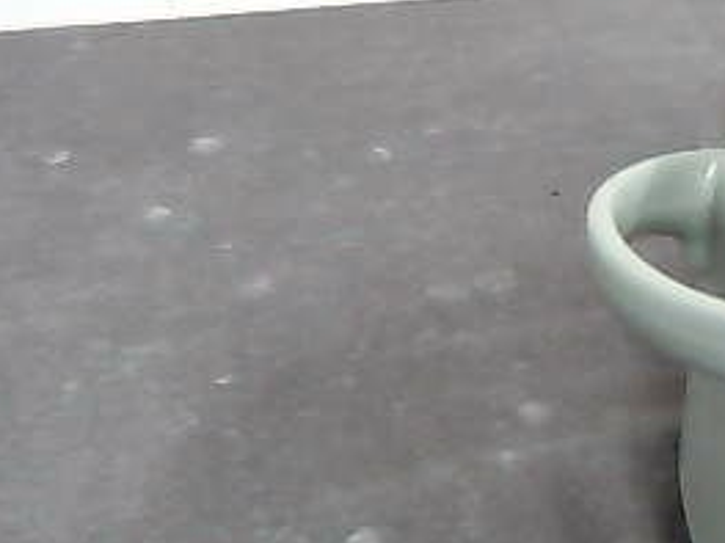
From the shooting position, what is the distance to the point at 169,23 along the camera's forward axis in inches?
29.36

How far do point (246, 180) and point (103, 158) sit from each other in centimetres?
7.5

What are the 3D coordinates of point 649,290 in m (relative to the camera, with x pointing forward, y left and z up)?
(0.184, -0.043, -0.003)

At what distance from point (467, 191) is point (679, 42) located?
210 millimetres

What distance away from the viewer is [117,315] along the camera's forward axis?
447mm

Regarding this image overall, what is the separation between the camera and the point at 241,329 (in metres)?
0.429

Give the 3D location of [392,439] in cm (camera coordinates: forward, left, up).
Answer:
(36.5, -0.9, -4.9)

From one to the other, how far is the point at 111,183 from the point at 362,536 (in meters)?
0.268

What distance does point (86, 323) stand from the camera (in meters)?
0.442

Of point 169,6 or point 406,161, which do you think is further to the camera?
point 169,6

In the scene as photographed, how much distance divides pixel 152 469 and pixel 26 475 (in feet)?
0.120

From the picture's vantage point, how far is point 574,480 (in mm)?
339

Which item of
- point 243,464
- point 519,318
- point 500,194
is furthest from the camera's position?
point 500,194

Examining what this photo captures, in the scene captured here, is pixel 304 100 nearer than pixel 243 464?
No

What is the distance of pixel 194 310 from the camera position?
444 millimetres

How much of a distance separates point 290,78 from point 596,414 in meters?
0.336

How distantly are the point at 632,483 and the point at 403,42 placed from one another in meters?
0.402

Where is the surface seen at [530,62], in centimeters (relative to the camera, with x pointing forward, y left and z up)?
(64.9, -8.6, 10.7)

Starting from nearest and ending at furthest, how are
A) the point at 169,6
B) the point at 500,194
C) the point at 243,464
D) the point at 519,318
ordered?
1. the point at 243,464
2. the point at 519,318
3. the point at 500,194
4. the point at 169,6

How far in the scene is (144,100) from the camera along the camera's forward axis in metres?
0.639

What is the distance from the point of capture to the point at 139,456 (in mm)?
370

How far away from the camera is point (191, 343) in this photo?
425mm

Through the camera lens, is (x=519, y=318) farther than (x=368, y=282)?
No
